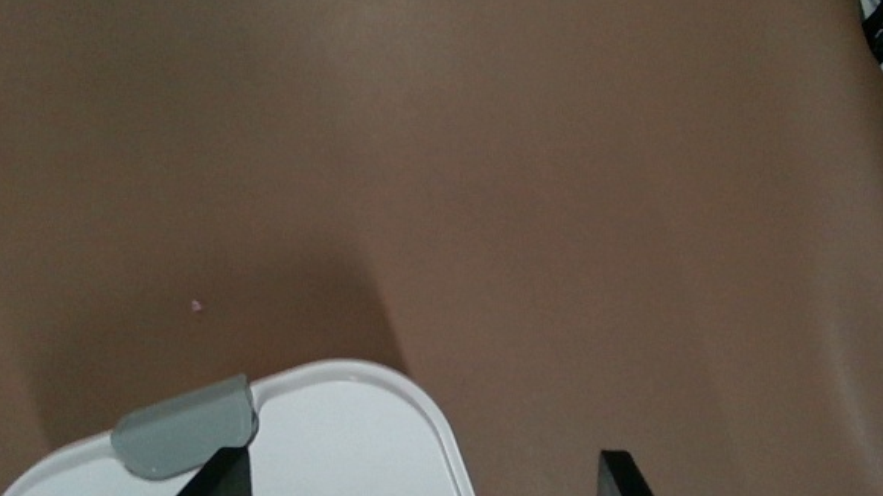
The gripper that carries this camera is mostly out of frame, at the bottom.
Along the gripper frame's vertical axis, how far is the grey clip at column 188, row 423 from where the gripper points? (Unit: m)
Move the gripper 0.024m down.
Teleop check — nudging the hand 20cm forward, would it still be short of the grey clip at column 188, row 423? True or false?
false
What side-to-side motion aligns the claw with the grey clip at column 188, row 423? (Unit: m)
From here, 0.117m left.
